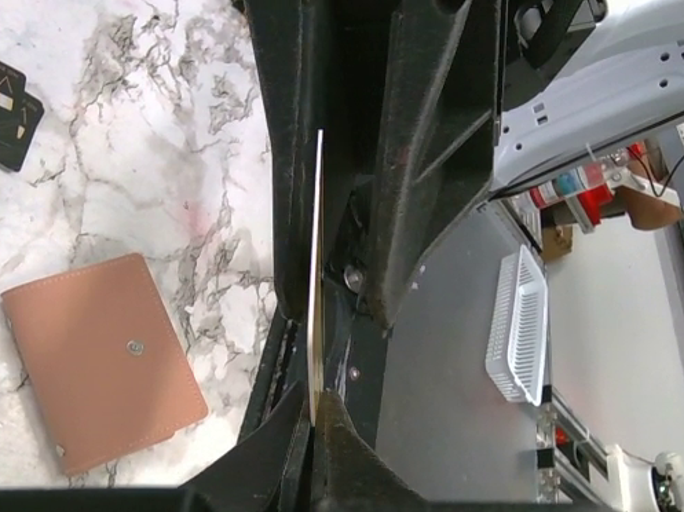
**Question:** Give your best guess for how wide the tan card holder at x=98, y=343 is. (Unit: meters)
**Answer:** approximately 0.077m

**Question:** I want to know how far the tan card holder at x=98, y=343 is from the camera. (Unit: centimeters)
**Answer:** approximately 29.3cm

